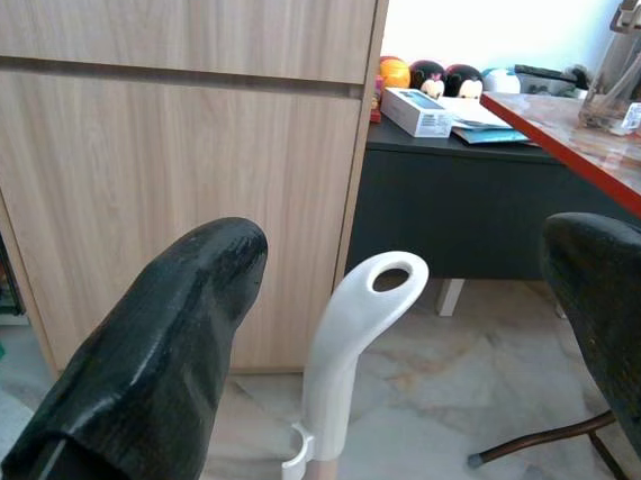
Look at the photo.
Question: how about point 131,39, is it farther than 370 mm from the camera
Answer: yes

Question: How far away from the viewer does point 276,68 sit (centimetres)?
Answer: 63.5 cm

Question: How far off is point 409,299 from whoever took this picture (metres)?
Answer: 0.169 m

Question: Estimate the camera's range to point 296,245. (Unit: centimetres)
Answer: 80.6 cm

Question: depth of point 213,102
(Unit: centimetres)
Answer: 65.3 cm

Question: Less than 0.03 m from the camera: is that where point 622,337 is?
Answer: no

